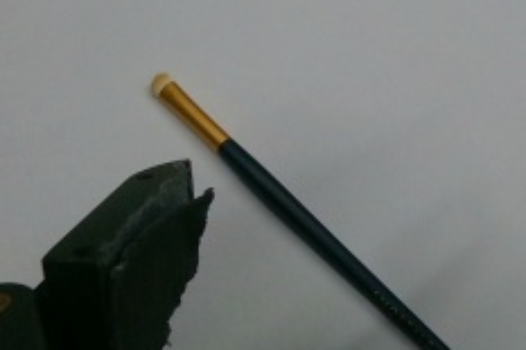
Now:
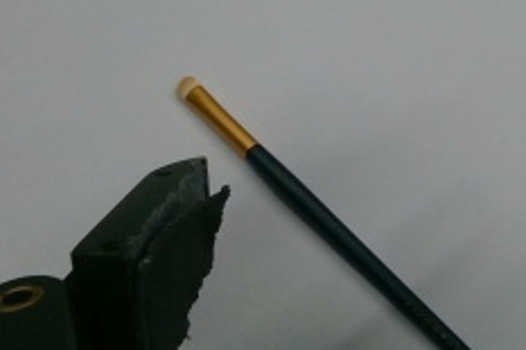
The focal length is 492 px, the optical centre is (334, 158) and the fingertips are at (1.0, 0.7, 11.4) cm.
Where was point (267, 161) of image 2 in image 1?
[240, 156]
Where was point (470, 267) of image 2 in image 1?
[467, 278]
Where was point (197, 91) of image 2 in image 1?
[170, 87]
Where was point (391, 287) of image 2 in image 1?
[378, 294]
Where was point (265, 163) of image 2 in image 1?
[238, 159]
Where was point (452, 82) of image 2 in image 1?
[430, 89]
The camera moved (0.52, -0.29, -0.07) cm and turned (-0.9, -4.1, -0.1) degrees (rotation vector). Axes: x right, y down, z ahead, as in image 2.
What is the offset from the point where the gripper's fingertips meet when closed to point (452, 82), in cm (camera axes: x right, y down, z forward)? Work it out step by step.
Match in image 1: (430, 89)
Lens distortion: small, but the parallax is too slight for a reliable depth
Depth by eye ≈ 20.3 cm
Right of the camera = (x - centre x) × depth / focal length = (452 - 334) × 20.3 / 492 = 4.9 cm
Down from the camera = (y - centre y) × depth / focal length = (82 - 158) × 20.3 / 492 = -3.1 cm
From the fingertips = (right, down, depth) - fingertips = (4.9, -3.1, 20.3) - (1.0, 0.7, 11.4) = (3.9, -3.8, 8.9) cm
Between the fingers? no
